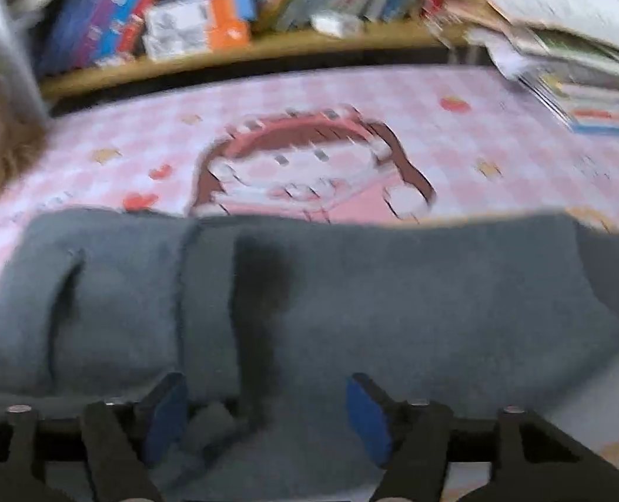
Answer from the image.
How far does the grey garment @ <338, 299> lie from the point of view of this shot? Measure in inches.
around 10.3 in
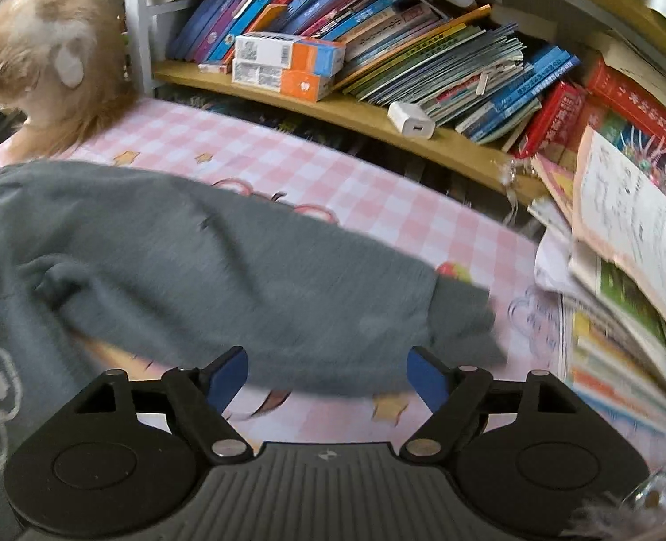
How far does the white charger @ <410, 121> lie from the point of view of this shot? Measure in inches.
around 14.1 in
